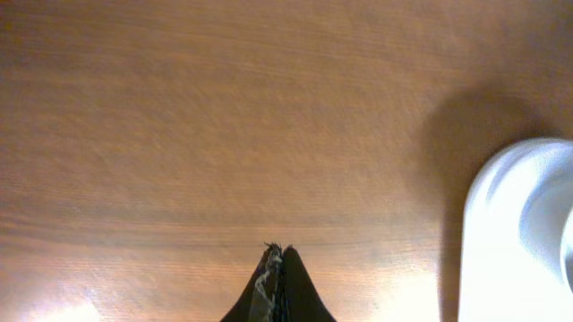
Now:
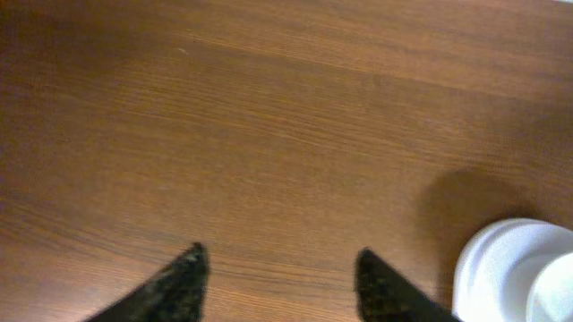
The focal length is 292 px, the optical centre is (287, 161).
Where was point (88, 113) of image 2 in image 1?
out of view
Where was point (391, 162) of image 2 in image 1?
[387, 87]
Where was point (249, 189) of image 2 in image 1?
[213, 139]
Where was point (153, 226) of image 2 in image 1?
[96, 200]
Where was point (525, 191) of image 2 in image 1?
[540, 108]
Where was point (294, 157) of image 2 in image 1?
[265, 93]
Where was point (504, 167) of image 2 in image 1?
[517, 81]
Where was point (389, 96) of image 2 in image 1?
[379, 1]
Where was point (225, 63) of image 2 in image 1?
out of view
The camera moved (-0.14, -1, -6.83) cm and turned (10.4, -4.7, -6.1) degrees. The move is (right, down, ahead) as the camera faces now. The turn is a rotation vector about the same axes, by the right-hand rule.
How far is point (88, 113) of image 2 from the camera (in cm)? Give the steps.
Same point in image 1: out of view, so can't triangulate
Depth ~ 34.4 cm
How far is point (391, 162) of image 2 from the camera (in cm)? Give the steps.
Same point in image 1: (387, 87)
Lens distortion: small
With the camera's turn undone = (387, 87) rotated by (-10.4, 4.7, 6.1) degrees = (416, 152)
Parallax in x = 416 - 391 = 25 px
Pixels from centre = 416 - 287 = 129 px
Depth = (focal length * move right - pixels from centre * move ahead) / parallax = (292 * (-0.14) - 129 * (-6.83)) / 25 = (-40.88 - (-881.07)) / 25 = 840.19 / 25 = 33.6 cm
